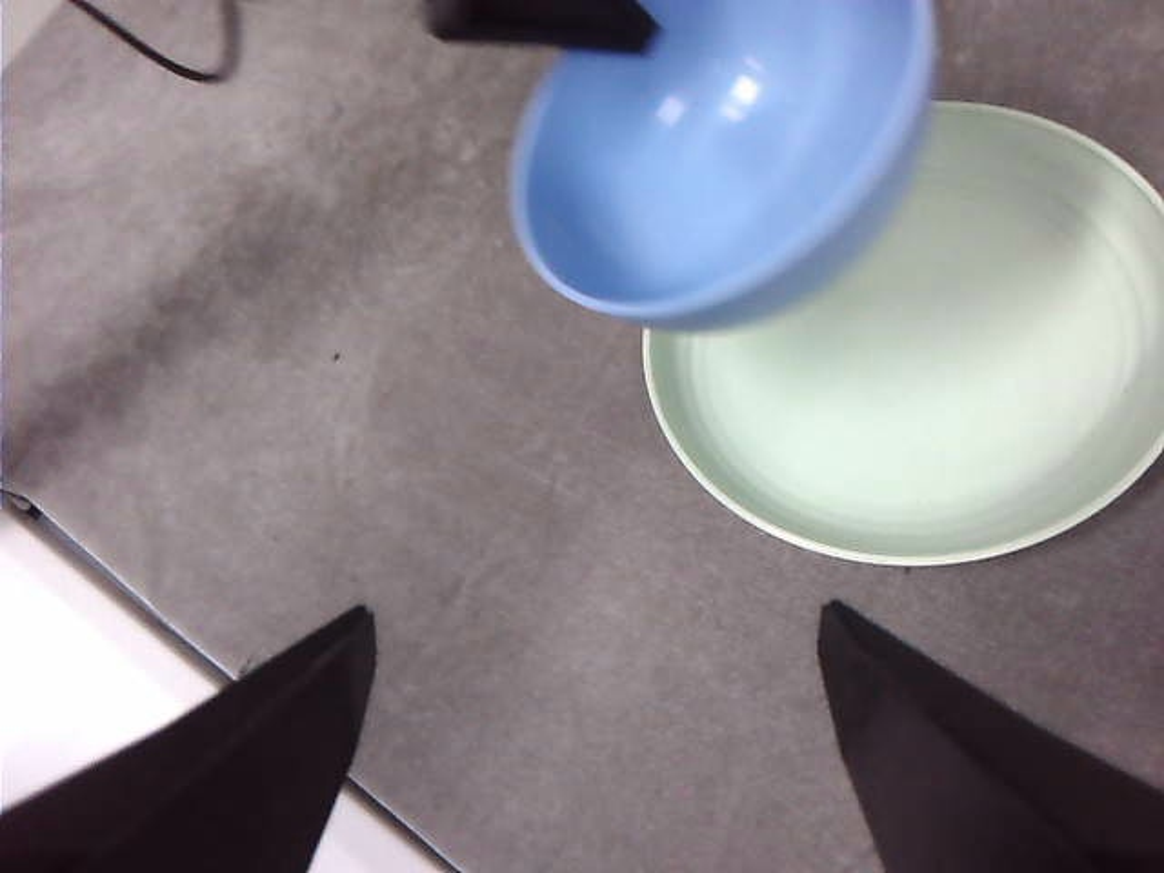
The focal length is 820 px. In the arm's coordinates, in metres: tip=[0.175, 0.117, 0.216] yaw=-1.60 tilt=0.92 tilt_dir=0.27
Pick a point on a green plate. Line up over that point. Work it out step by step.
Green plate: at (955, 401)
Spot straight below the gripper: (797, 773)
Gap right in the image: about 0.075 m
Gap up in the image: about 0.130 m
Image right, in the arm's axes = (cos(yaw), sin(yaw)) = (cos(-1.60), sin(-1.60)) = (-0.029, -1.000)
Image up, in the arm's axes = (-sin(yaw), cos(yaw)) = (1.000, -0.029)
Move = gap right * image right + gap up * image up = 0.075 * (-0.029, -1.000) + 0.130 * (1.000, -0.029) = (0.128, -0.079) m
Goal = tip + move = (0.175, 0.117) + (0.128, -0.079) = (0.303, 0.038) m
Length of the move = sqrt(0.128^2 + (-0.079)^2) = 0.150 m
Already lined up (within 0.02 m)? 0.150 >= 0.02, so no
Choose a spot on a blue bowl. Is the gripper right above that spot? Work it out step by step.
Blue bowl: at (701, 177)
Spot straight below the gripper: (797, 773)
Gap right in the image: about 0.000 m
Gap up in the image: about 0.191 m
Image right, in the arm's axes = (cos(yaw), sin(yaw)) = (cos(-1.60), sin(-1.60)) = (-0.029, -1.000)
Image up, in the arm's axes = (-sin(yaw), cos(yaw)) = (1.000, -0.029)
Move = gap right * image right + gap up * image up = 0.000 * (-0.029, -1.000) + 0.191 * (1.000, -0.029) = (0.191, -0.006) m
Goal = tip + move = (0.175, 0.117) + (0.191, -0.006) = (0.366, 0.111) m
Length of the move = sqrt(0.191^2 + (-0.006)^2) = 0.191 m
Lined up (within 0.02 m)? 0.191 >= 0.02, so no
